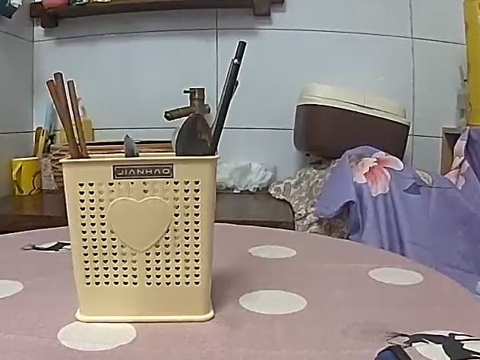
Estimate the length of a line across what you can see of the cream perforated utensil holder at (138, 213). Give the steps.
Real size ~ 13.0 cm
Edges: (71, 238), (212, 238)
Size in the image = 212 - 71 = 141 px
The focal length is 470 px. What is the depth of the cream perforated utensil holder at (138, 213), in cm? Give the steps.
Depth = focal length * real size / size in the image = 470 * 13.0 / 141 = 43.3 cm
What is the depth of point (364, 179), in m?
0.864
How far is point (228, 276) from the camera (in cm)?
57.4
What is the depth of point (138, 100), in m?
1.388
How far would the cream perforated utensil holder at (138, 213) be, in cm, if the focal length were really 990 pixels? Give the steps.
Depth = focal length * real size / size in the image = 990 * 13.0 / 141 = 91.3 cm
